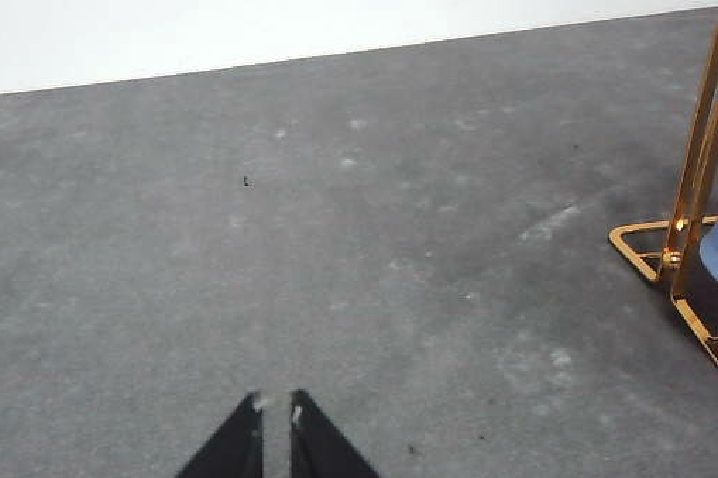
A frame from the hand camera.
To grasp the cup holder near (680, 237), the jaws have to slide right.
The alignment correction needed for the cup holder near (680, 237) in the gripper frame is 7.3 inches to the right and 1.0 inches down.
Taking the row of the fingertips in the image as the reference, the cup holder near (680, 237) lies above it.
